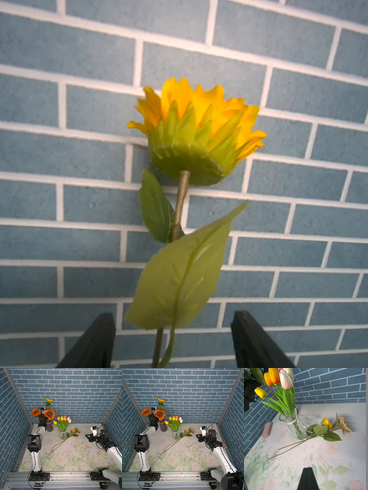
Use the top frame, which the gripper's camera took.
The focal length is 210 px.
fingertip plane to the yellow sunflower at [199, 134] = 0.063m.
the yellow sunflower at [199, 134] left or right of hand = Right.
